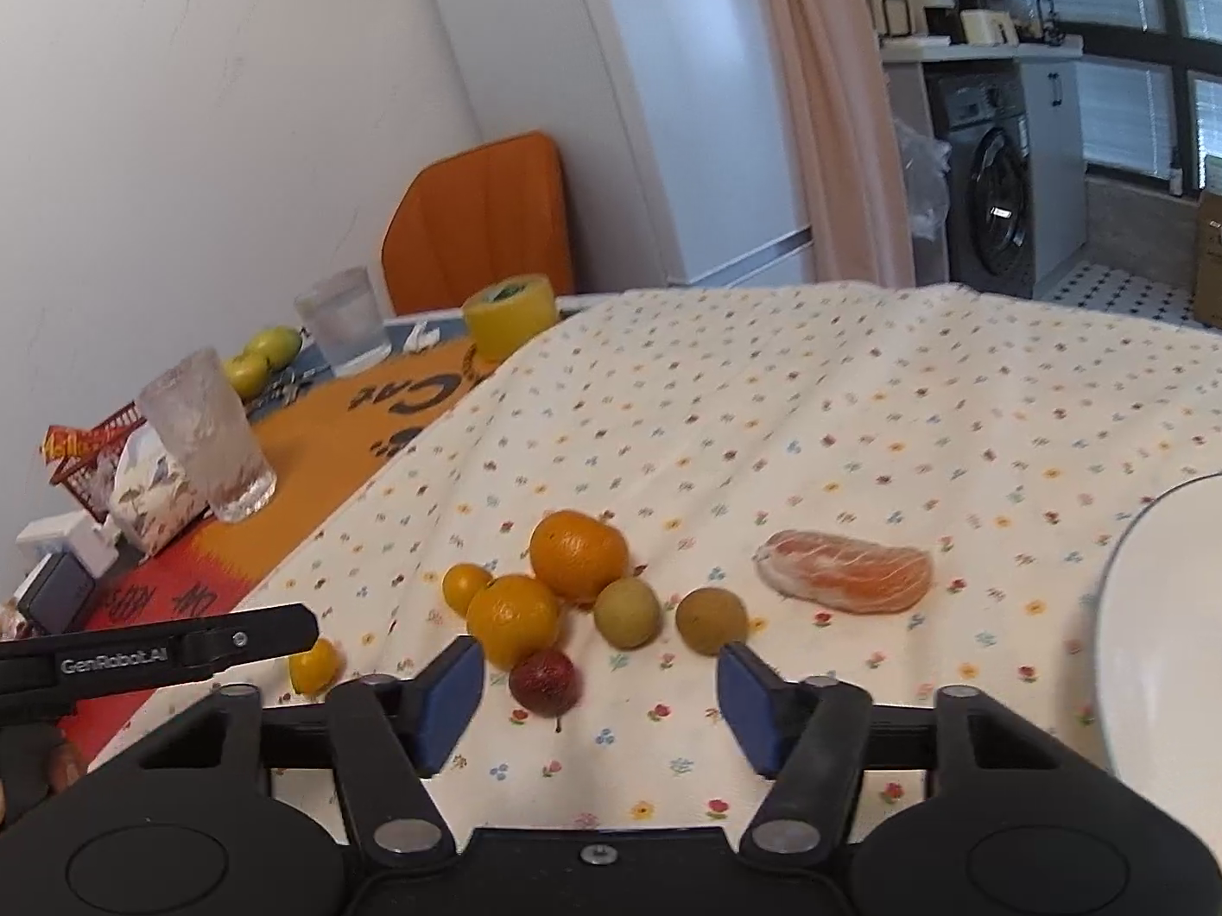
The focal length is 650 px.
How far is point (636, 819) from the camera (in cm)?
19.5
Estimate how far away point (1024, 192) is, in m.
1.49
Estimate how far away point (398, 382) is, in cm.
58.1
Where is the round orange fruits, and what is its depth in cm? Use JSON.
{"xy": [579, 555], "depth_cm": 26.4}
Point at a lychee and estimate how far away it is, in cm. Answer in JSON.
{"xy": [544, 682], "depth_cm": 23.2}
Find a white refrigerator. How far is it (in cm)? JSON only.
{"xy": [641, 99], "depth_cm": 82.7}
